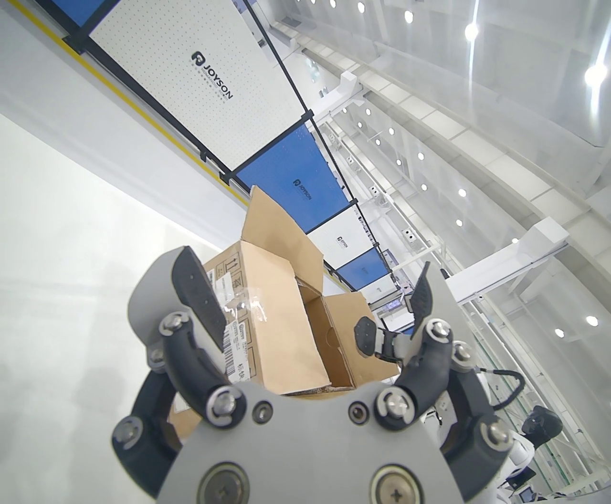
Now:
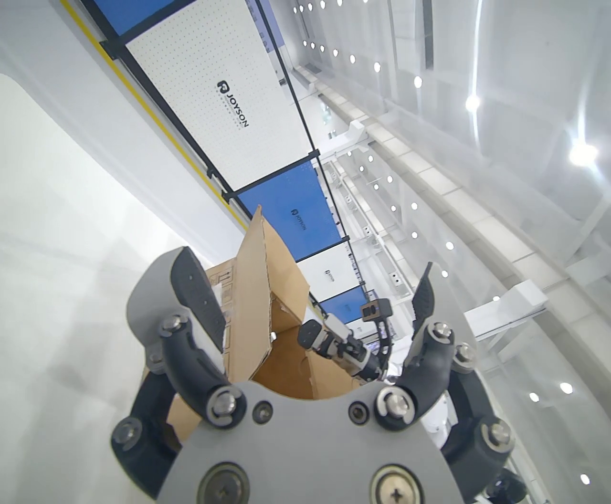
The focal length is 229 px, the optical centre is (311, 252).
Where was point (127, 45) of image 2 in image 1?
[90, 35]
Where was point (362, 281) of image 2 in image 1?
[375, 243]
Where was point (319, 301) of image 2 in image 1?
[335, 269]
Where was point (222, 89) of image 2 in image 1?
[198, 62]
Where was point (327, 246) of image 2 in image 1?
[336, 213]
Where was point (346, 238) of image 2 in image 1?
[354, 201]
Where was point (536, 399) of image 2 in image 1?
[562, 334]
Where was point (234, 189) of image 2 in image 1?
[231, 168]
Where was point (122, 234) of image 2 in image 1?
[119, 233]
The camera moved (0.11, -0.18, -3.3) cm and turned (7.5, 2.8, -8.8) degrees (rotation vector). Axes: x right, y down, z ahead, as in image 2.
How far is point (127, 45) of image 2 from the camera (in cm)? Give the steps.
In image 1: (90, 35)
Lens distortion: too large to triangulate
Estimated depth ≈ 154.6 cm
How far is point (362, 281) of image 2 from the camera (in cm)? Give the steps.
In image 1: (375, 243)
Lens distortion: small
Corrected for the turn = (375, 243) rotated by (-7.5, -2.8, 8.8) degrees = (362, 282)
Disparity in y = 282 − 281 = 1 px, too small to triangulate
Estimated depth ≈ 436.8 cm
